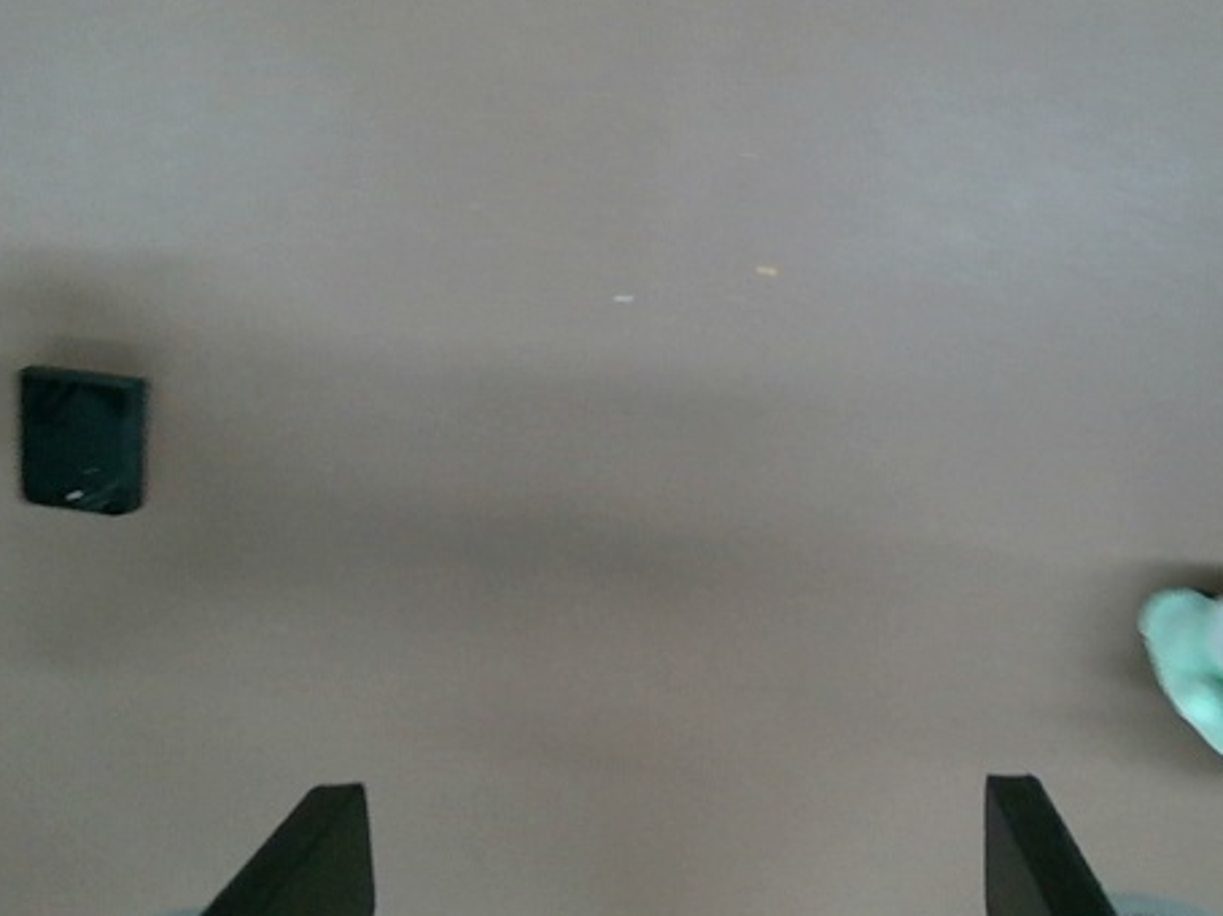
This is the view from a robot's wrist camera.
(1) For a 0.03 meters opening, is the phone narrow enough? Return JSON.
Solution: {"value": false}
